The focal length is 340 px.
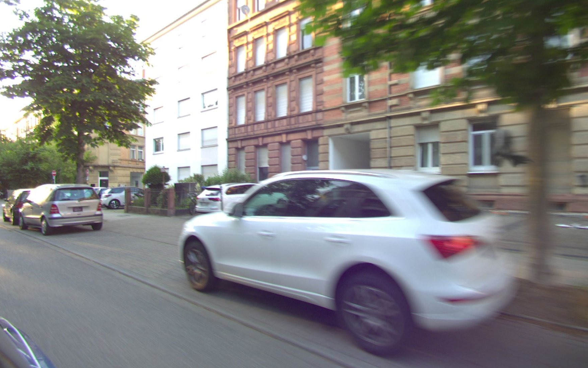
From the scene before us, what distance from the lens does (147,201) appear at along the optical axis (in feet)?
55.8

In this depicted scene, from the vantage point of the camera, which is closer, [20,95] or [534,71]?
[534,71]

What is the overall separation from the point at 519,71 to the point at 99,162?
47.6 m

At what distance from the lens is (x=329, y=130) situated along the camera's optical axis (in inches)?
704

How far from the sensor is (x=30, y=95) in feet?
42.6

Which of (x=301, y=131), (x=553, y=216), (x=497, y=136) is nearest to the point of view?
(x=553, y=216)

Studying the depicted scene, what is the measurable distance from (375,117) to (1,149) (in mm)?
46555

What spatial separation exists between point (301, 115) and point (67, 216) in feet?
40.8

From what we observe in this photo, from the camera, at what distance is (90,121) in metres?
14.5

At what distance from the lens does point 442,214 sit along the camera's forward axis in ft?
9.07

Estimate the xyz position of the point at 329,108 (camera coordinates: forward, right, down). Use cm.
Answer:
(1789, 192, -390)

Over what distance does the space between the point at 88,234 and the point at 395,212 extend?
10.9 metres

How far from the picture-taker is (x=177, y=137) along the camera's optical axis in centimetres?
2832

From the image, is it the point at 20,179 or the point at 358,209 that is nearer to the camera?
the point at 358,209

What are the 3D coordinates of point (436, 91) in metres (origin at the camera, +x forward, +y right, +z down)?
(5.60, 2.39, -1.51)

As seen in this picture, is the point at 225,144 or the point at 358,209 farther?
the point at 225,144

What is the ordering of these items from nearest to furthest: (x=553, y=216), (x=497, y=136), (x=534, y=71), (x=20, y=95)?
(x=534, y=71)
(x=553, y=216)
(x=497, y=136)
(x=20, y=95)

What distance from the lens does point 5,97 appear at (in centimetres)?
1326

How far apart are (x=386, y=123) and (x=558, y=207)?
40.0ft

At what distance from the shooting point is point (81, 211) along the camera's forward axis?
427 inches

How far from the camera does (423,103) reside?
14.5 m

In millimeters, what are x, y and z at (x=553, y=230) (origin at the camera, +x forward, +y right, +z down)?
(3968, 3059, 534)

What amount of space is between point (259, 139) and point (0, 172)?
120ft
